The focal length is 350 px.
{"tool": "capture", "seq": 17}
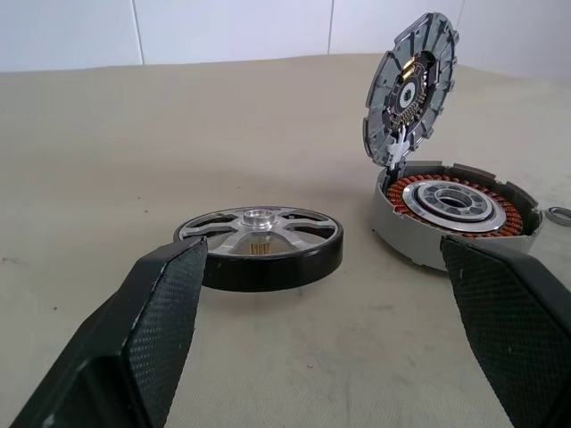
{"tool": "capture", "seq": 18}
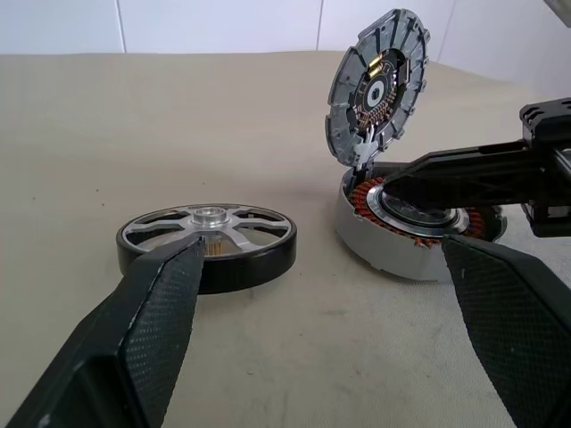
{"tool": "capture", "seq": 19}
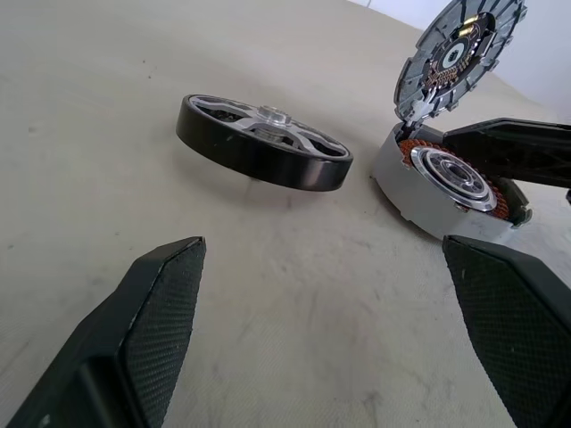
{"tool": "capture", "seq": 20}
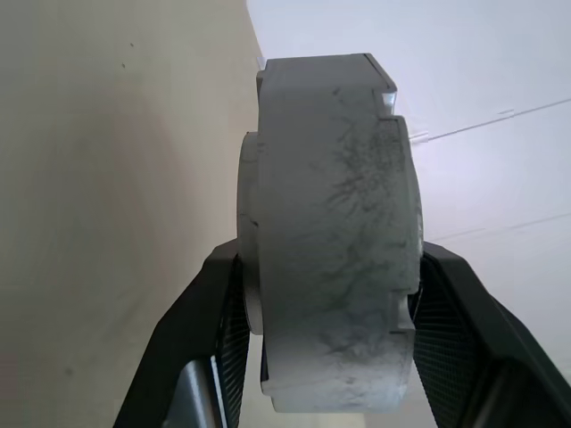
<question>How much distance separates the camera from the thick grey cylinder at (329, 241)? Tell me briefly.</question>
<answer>2.6 inches from the camera.</answer>
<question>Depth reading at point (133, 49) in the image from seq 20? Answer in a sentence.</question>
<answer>I'd estimate 6.7 inches.</answer>
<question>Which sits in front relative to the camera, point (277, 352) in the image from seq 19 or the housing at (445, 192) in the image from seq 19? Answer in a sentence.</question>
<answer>I'd say point (277, 352) in the image from seq 19.</answer>
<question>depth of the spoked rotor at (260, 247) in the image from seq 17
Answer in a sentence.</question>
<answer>Its depth is about 6.3 inches.</answer>
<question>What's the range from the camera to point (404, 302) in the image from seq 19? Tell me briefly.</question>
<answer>About 5.7 inches from the camera.</answer>
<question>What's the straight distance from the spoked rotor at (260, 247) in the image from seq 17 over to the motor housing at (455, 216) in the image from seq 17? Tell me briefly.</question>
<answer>Straight line: 4.2 inches.</answer>
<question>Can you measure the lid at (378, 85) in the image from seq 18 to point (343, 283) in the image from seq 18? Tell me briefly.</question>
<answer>4.4 inches or so.</answer>
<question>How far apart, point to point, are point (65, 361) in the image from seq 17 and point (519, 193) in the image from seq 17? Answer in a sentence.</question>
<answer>That's roughly 9.1 inches.</answer>
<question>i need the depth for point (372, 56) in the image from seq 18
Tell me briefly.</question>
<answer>6.9 inches or so.</answer>
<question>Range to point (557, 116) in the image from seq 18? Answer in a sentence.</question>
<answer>Its depth is about 5.5 inches.</answer>
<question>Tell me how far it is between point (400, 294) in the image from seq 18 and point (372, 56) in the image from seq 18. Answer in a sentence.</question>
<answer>They're about 4.7 inches apart.</answer>
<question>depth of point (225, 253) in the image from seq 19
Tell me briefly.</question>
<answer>Roughly 5.0 inches from the viewpoint.</answer>
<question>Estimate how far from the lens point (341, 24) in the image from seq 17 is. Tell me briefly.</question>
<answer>Roughly 31.1 inches.</answer>
